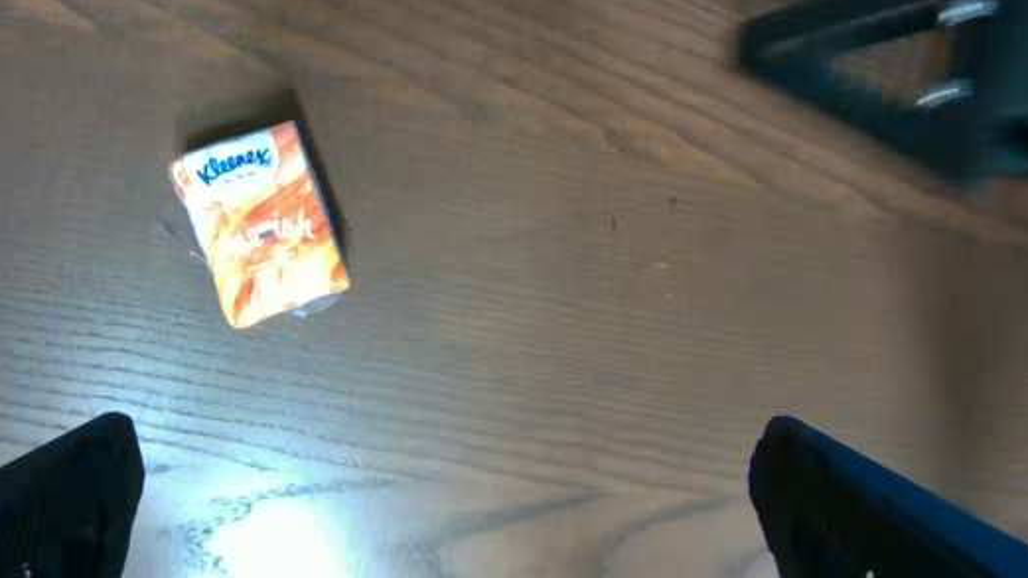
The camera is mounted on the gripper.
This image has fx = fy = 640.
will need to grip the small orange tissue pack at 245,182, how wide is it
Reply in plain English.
A gripper closing on the small orange tissue pack at 245,182 needs an opening of about 0.051 m.

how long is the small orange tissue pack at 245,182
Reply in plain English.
A ruler laid along the small orange tissue pack at 245,182 would read about 0.073 m.

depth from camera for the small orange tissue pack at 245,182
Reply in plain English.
Measured from the camera, the small orange tissue pack at 245,182 is 0.256 m away.

